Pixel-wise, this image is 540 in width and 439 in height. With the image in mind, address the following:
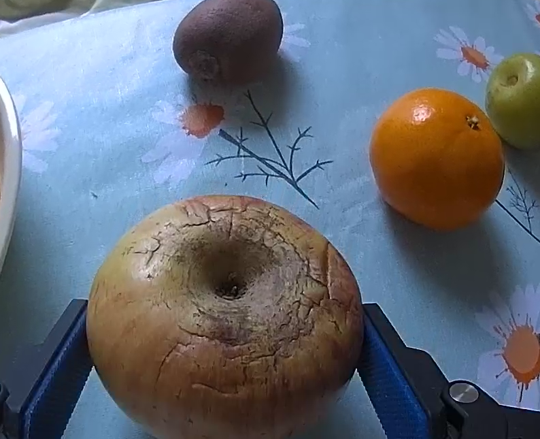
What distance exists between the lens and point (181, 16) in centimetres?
22.9

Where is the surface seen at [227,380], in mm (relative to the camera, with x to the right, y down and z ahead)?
(-8, 32, 80)

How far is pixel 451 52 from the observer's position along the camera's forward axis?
247 millimetres

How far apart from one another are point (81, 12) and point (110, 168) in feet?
1.530

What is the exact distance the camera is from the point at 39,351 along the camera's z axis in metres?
0.081

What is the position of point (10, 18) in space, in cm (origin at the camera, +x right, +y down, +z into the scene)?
(-37.7, -29.6, 47.8)

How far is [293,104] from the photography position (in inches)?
7.97

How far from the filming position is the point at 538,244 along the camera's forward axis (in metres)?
0.183

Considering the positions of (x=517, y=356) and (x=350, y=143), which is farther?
(x=350, y=143)

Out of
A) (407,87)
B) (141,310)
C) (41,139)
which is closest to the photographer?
(141,310)

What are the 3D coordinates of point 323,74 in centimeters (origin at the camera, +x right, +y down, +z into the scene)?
(3.0, -7.8, 21.6)

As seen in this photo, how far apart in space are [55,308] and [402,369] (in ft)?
0.402

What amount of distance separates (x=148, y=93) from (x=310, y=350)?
157 mm

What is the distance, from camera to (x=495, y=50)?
0.260m

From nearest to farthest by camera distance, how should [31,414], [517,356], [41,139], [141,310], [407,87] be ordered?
1. [31,414]
2. [141,310]
3. [517,356]
4. [41,139]
5. [407,87]

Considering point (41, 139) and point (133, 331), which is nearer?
point (133, 331)

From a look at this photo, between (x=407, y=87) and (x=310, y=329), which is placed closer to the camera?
(x=310, y=329)

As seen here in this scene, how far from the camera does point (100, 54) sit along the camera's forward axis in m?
0.206

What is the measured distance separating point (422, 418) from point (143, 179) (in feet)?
0.468

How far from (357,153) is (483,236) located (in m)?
0.073

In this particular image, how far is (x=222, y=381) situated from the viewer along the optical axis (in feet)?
0.262

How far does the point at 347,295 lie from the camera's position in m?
0.099

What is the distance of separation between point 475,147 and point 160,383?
13.2 centimetres
